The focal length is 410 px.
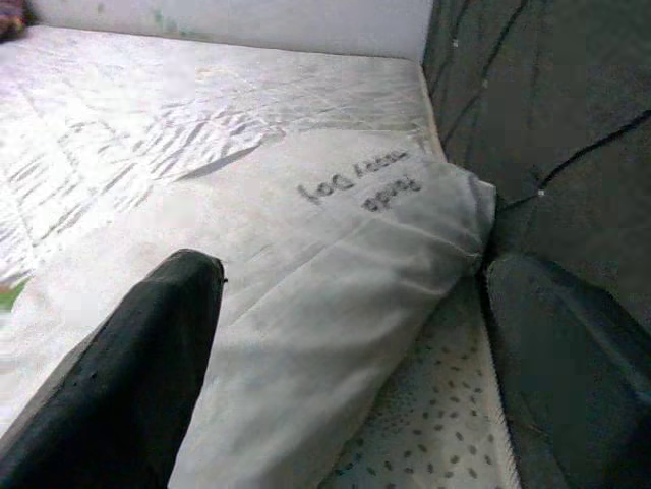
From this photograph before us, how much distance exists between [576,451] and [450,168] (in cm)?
44.6

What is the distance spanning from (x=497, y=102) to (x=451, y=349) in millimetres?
314

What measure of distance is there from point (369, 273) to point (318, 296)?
0.053m

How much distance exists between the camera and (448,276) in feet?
1.372

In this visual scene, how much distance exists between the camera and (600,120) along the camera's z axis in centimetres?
30.7

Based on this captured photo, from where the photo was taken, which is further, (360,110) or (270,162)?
(360,110)

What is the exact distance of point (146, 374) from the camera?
0.064 m

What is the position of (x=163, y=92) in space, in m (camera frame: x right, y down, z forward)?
(-0.384, -0.349, 0.977)

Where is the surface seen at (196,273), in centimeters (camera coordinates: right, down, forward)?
(-2.7, 0.7, 8.6)

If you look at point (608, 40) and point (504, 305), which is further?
point (608, 40)

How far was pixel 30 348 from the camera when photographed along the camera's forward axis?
28.0cm

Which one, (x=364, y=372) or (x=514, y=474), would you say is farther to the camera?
(x=514, y=474)

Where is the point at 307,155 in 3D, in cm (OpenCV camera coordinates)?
(-2.0, -9.4, 45.7)

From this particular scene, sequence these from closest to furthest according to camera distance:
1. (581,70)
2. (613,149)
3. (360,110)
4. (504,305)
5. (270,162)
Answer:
1. (504,305)
2. (613,149)
3. (581,70)
4. (270,162)
5. (360,110)

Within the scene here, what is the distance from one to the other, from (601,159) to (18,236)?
0.681m

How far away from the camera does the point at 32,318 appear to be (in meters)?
0.299

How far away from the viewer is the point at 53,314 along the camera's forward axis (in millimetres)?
297

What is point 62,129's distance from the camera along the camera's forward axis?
0.815m

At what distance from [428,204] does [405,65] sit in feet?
2.905

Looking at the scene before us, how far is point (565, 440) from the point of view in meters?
0.075

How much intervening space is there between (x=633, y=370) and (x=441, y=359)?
0.405 metres

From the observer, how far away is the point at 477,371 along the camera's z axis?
0.433 meters

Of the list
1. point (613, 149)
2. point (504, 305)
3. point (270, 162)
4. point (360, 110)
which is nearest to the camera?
point (504, 305)
